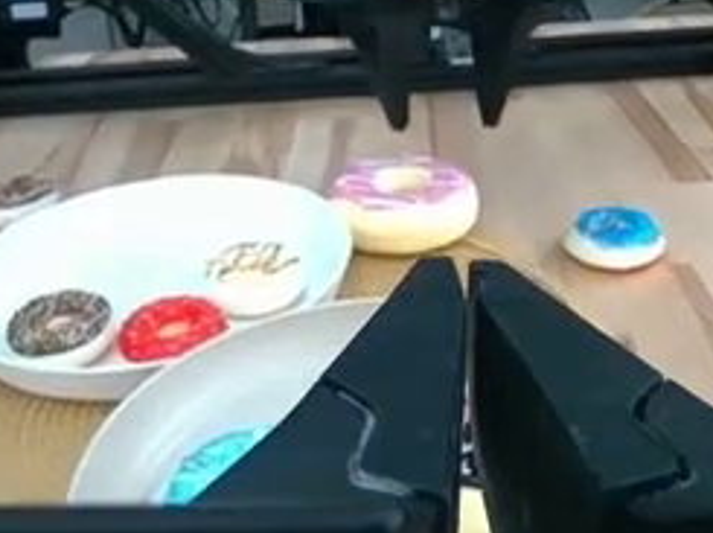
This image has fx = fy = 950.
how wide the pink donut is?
Roughly 7.4 cm.
